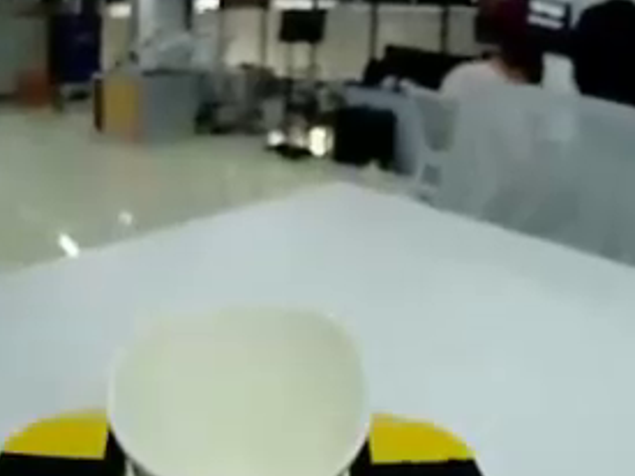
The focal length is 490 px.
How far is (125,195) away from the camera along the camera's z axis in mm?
3500

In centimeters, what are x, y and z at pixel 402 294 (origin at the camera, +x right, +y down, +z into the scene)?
(10.6, 7.0, 59.4)

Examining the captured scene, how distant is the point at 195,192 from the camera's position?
144.35 inches

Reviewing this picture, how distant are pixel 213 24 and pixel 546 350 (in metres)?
5.868

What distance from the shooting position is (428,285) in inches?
24.53

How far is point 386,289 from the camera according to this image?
23.79 inches

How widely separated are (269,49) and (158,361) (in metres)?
5.931

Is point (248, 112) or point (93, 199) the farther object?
point (248, 112)

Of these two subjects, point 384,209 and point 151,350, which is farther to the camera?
point 384,209

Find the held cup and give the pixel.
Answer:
[238, 435]

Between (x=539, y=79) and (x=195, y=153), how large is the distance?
363.0 centimetres

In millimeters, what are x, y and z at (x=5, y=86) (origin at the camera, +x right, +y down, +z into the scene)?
(-3943, -1922, 5124)

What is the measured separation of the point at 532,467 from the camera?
12.86 inches

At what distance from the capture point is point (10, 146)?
434.6cm

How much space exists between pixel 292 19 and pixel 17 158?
304.1 cm

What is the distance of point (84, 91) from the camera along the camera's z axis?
554.8 centimetres

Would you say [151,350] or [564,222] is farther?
[564,222]

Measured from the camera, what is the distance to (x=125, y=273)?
1.884ft
